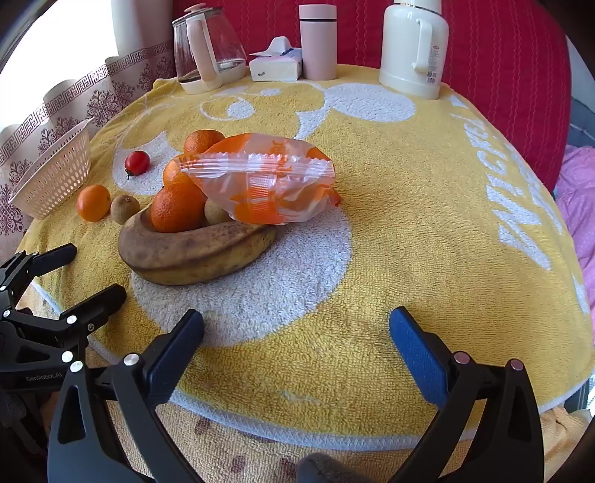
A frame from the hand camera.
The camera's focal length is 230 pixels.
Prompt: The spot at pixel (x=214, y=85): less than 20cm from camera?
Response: no

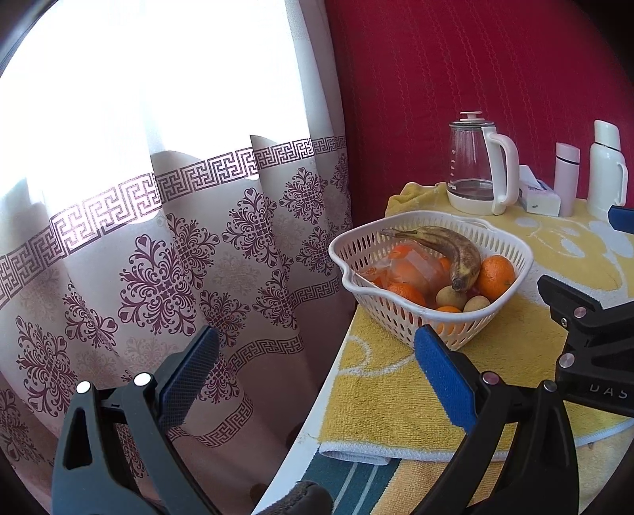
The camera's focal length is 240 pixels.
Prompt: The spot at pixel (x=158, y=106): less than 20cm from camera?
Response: no

